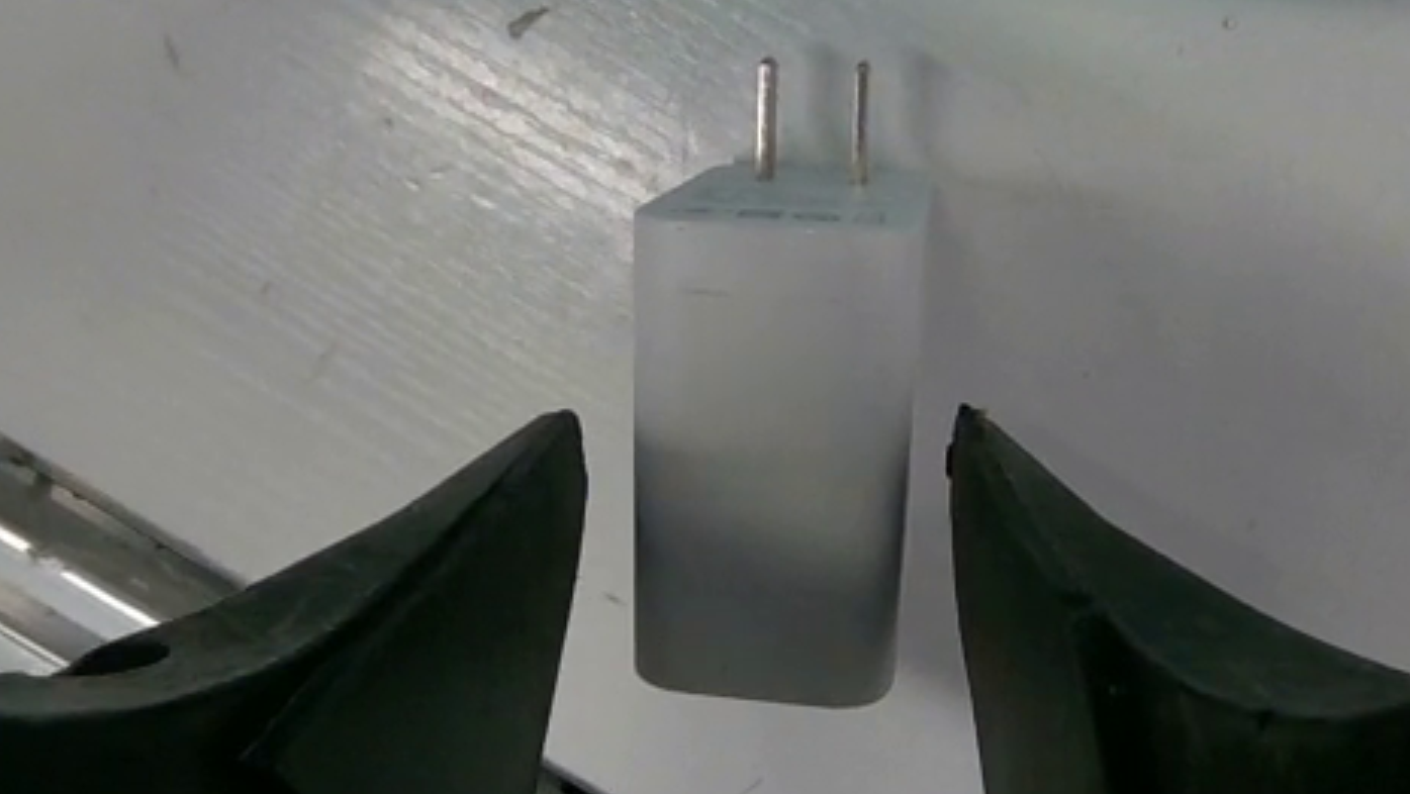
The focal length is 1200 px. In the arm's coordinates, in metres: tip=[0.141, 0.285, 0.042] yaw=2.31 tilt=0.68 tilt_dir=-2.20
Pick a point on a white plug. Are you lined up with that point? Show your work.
White plug: at (774, 274)
Where the gripper would land if lowered vertically: (760, 448)
Gap right in the image ≈ 0.007 m
Gap up in the image ≈ 0.026 m
Image right, in the arm's axes = (cos(yaw), sin(yaw)) = (cos(2.31), sin(2.31)) = (-0.674, 0.739)
Image up, in the arm's axes = (-sin(yaw), cos(yaw)) = (-0.739, -0.674)
Move = gap right × image right + gap up × image up = 0.007 × (-0.674, 0.739) + 0.026 × (-0.739, -0.674) = (-0.024, -0.012) m
Goal = tip + move = (0.141, 0.285) + (-0.024, -0.012) = (0.117, 0.273) m
Length of the move = √((-0.024)² + (-0.012)²) = 0.027 m
Lined up (within 0.02 m)? 0.027 ≥ 0.02, so no
